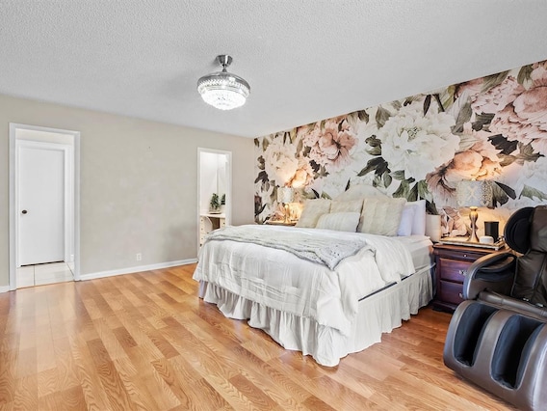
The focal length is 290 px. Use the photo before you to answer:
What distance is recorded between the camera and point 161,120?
4.66 meters

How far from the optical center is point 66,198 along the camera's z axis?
215 inches

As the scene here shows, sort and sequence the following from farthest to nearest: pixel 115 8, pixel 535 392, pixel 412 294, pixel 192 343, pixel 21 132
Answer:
pixel 21 132 → pixel 412 294 → pixel 192 343 → pixel 115 8 → pixel 535 392

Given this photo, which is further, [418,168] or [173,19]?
[418,168]

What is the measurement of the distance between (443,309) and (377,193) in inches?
66.1

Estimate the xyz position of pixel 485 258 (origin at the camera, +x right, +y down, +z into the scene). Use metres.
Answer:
(1.59, 0.39, 2.19)

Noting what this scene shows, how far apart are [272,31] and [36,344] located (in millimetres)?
3068

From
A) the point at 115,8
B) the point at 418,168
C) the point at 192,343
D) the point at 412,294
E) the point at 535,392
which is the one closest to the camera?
the point at 535,392

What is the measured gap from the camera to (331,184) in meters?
4.70

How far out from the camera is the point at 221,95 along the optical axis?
2.59 meters

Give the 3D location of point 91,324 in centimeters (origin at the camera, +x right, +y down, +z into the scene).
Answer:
(-167, 110, 264)

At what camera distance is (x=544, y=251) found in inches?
86.1

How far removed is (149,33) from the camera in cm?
221

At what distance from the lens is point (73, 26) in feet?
6.93

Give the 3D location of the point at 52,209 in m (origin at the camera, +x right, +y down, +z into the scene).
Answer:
(-4.14, 0.08, 5.36)

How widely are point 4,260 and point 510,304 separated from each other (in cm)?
517

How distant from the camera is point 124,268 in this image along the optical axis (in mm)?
4477

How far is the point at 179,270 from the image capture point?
15.4ft

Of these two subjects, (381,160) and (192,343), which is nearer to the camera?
(192,343)

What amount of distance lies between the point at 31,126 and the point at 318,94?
12.2 ft

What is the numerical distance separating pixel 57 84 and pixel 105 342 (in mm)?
2807

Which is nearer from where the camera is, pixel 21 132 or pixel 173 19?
pixel 173 19

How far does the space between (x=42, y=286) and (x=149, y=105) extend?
9.27 ft
